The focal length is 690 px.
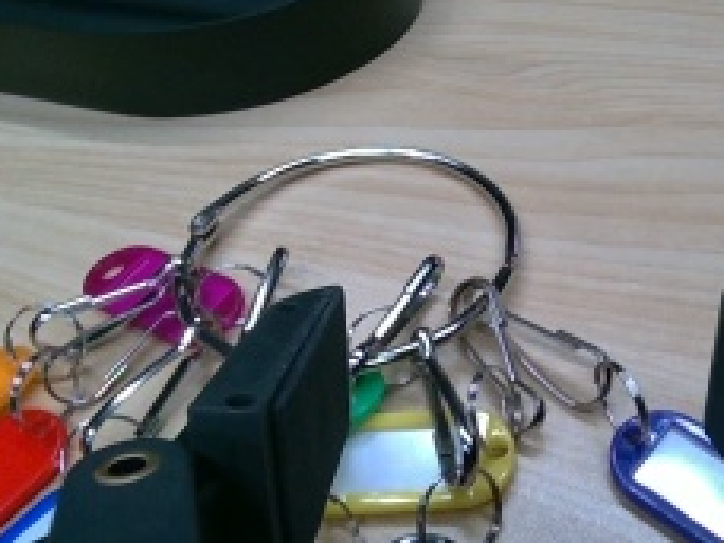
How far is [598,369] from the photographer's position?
13.1 centimetres

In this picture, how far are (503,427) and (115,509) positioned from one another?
85 mm

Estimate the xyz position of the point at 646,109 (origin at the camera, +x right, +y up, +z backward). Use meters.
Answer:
(0.088, 0.050, -0.206)

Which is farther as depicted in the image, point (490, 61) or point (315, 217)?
point (490, 61)

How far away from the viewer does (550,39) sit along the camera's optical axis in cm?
24.4

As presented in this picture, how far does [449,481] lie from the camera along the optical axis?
0.123 m

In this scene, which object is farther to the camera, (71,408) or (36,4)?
(36,4)

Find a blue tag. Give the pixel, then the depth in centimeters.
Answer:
[687, 496], 11.5 centimeters

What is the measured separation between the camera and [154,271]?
186 mm

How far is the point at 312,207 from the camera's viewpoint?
199mm

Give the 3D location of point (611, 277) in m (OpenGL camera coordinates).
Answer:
(0.060, -0.001, -0.161)

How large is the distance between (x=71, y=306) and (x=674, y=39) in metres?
0.205

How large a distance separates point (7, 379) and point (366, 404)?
82 mm

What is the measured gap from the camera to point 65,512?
0.211 ft

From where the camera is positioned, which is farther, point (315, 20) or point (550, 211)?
point (315, 20)

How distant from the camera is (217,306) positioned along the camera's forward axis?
0.172 m

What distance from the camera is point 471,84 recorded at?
232mm

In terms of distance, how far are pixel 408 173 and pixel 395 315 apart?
0.220ft
